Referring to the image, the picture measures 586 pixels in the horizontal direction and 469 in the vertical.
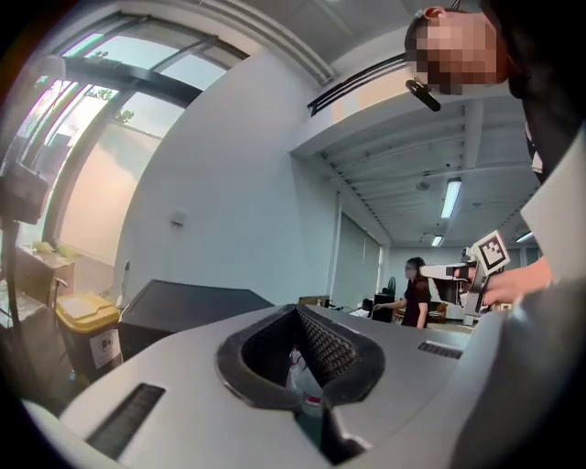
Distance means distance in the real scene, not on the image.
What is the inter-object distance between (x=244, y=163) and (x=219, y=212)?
53.3 cm

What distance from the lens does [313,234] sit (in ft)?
5.956

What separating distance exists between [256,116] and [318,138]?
0.749 metres

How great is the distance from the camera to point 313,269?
1788mm

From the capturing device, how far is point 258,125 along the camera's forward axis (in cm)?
128.5

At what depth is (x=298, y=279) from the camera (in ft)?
5.232

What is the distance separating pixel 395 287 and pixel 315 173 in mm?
3373

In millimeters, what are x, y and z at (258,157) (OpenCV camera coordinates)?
(-336, -811, 1290)

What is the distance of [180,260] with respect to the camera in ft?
2.755

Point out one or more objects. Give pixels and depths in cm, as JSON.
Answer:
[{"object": "machine", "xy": [183, 306], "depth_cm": 40.9}]

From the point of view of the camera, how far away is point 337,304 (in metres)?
2.461

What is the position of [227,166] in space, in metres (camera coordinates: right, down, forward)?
(-0.563, -0.615, 1.081)

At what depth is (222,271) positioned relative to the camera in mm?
1042

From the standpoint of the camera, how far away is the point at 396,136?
46.72 inches

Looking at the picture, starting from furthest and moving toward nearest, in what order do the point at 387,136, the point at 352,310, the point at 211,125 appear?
the point at 352,310
the point at 387,136
the point at 211,125

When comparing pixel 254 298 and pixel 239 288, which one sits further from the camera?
pixel 239 288

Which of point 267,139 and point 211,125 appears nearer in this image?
point 211,125

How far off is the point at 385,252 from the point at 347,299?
306.2 centimetres
